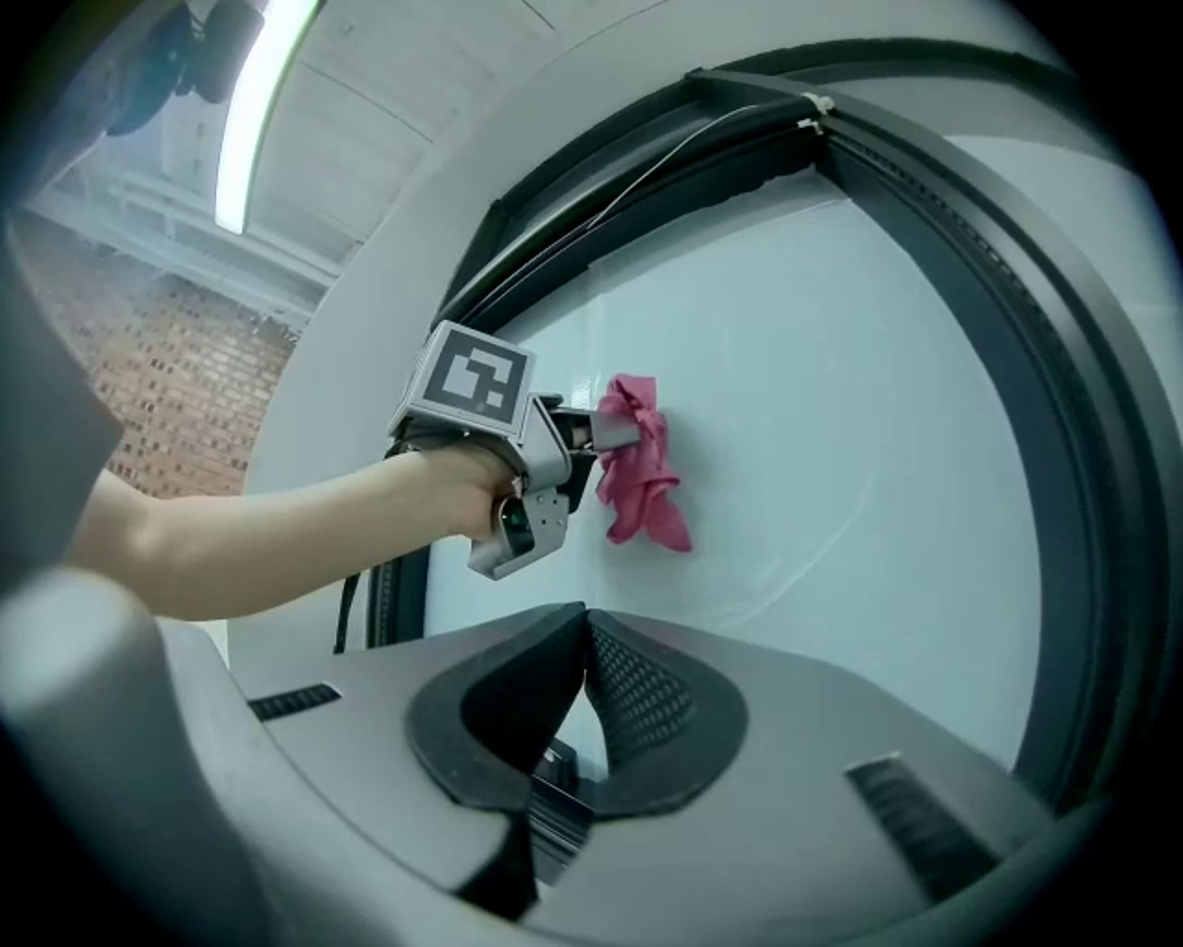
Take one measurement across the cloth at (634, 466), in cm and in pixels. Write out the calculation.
Physical span ≈ 6.1 cm
Opposite edges: (603, 472), (668, 460)
Apparent span = √((668 − 603)² + (472 − 460)²) = 66 px
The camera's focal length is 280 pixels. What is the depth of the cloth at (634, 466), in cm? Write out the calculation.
Distance from the camera = focal length × physical span / apparent span = 280 × 6.1 / 66 = 25.9 cm
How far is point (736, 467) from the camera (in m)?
0.223
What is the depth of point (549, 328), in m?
0.460
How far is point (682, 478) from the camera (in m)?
0.250
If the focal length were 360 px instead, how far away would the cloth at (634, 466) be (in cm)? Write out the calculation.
Distance from the camera = focal length × physical span / apparent span = 360 × 6.1 / 66 = 33.3 cm
